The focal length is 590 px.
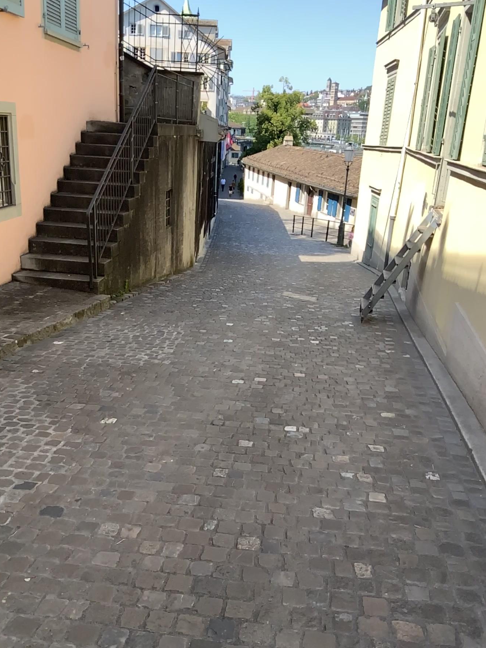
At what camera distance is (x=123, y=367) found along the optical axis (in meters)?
4.85

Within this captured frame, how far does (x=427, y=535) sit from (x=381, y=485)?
1.52 feet

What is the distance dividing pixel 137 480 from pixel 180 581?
844mm

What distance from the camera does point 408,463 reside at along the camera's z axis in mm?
3276

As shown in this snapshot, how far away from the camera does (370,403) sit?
13.9ft

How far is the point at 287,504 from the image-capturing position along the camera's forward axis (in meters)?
2.77

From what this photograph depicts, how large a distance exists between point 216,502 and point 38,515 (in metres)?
0.80

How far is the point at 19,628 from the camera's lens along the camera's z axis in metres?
1.92

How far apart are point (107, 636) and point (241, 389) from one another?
8.58 feet

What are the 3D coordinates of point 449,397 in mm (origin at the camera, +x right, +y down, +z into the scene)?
(1545, 554, 4392)

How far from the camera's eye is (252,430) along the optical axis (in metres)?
3.65

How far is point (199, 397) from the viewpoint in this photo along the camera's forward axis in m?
4.21

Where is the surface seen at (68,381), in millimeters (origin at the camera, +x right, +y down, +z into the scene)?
(-1330, 440, 4447)

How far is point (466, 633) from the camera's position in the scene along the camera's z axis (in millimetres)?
1974

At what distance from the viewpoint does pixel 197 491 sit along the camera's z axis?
9.40 ft

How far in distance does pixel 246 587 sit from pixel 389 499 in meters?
0.99

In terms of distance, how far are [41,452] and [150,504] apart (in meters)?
0.85

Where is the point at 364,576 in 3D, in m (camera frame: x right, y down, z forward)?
(0.47, 0.97, 2.25)
